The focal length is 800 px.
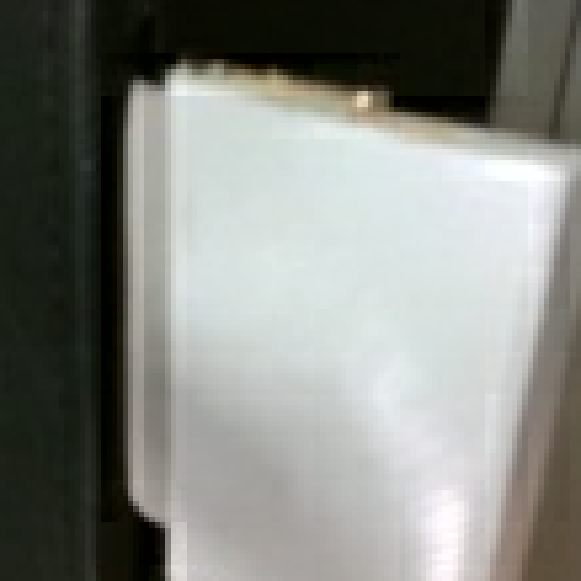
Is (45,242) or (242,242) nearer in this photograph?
(242,242)

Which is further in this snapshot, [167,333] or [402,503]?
[167,333]

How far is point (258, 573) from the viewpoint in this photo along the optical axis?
61 mm

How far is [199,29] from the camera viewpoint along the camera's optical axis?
0.07m

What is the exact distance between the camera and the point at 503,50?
87mm

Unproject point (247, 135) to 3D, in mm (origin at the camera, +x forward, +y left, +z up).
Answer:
(52, 3, 10)

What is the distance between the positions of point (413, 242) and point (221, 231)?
1.7cm

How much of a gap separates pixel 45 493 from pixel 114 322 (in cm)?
2.9

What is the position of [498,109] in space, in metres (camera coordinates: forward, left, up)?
(0.089, -0.023, 0.020)

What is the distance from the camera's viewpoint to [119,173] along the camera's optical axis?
6.9 centimetres

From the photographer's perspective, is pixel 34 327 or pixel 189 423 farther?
pixel 34 327

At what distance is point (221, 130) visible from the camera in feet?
0.18

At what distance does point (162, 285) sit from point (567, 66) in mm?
53

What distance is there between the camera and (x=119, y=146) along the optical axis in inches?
2.69

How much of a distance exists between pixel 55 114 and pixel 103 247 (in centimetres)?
1.2

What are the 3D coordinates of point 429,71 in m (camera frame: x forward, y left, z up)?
(0.084, -0.014, 0.022)

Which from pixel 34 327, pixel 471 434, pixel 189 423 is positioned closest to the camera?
pixel 471 434

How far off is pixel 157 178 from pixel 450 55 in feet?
0.12

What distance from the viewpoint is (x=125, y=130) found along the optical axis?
6.8 cm

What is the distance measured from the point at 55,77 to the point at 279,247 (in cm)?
3.0

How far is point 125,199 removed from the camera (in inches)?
2.76

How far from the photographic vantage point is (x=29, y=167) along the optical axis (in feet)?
0.26

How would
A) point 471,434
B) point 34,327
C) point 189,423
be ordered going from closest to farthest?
point 471,434, point 189,423, point 34,327
